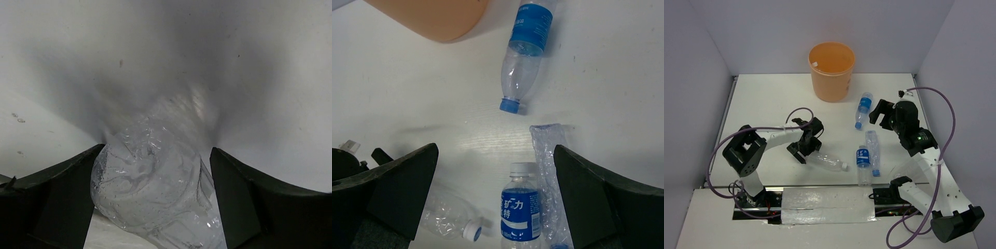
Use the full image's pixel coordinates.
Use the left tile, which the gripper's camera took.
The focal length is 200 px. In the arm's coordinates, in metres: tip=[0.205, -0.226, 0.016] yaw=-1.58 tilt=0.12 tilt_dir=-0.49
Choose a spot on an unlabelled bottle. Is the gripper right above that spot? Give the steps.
Unlabelled bottle: at (155, 197)
Going straight down, the gripper lands at: (157, 149)
Offset right in the picture ~ -0.004 m
Offset up in the picture ~ -0.032 m
Picture right, in the arm's axes = (cos(yaw), sin(yaw)) = (cos(-1.58), sin(-1.58)) = (-0.009, -1.000)
Picture up, in the arm's axes = (-sin(yaw), cos(yaw)) = (1.000, -0.009)
Move = offset right * picture right + offset up * picture up = -0.004 * (-0.009, -1.000) + (-0.032) * (1.000, -0.009) = (-0.032, 0.004) m
Target = tip + move = (0.205, -0.226) + (-0.032, 0.004) = (0.173, -0.222) m
Length of the move = sqrt((-0.032)**2 + 0.004**2) = 0.032 m
Lined up (within 0.02 m)? 0.032 >= 0.02, so no
